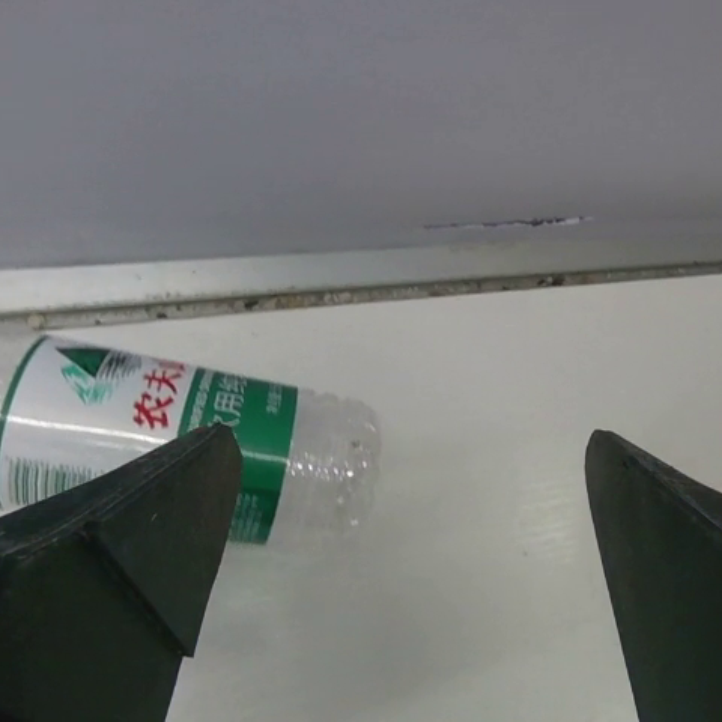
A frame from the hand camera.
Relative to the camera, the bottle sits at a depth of 0.210 metres.
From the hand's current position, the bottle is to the left.
